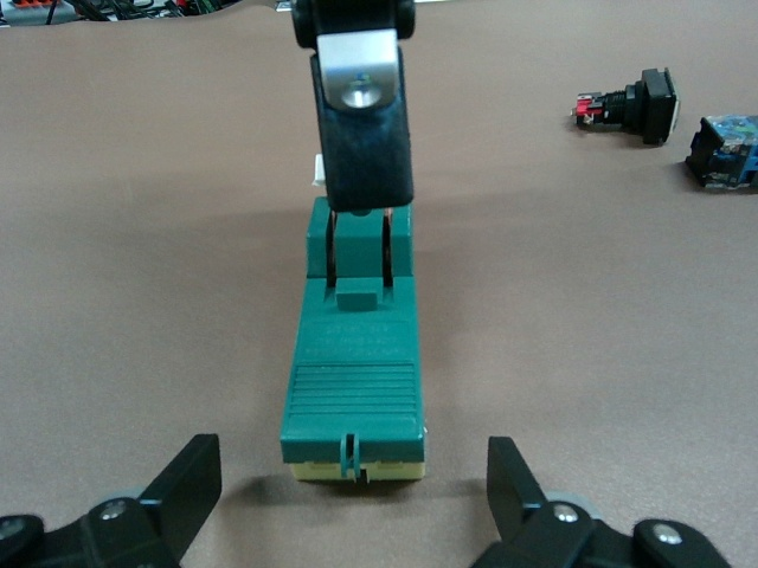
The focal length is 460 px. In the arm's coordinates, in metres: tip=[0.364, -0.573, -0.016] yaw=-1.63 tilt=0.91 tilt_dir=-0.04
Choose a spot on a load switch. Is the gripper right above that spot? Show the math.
Load switch: at (355, 355)
Going straight down, the gripper lands at: (353, 462)
Gap right in the picture ≈ 0.003 m
Gap up in the picture ≈ 0.021 m
Picture right, in the arm's axes = (cos(yaw), sin(yaw)) = (cos(-1.63), sin(-1.63)) = (-0.059, -0.998)
Picture up, in the arm's axes = (-sin(yaw), cos(yaw)) = (0.998, -0.059)
Move = gap right × picture right + gap up × picture up = 0.003 × (-0.059, -0.998) + 0.021 × (0.998, -0.059) = (0.021, -0.004) m
New position = tip + move = (0.364, -0.573) + (0.021, -0.004) = (0.385, -0.577) m
Distance to move = √(0.021² + (-0.004)²) = 0.021 m
Lined up (within 0.02 m)? 0.021 ≥ 0.02, so no
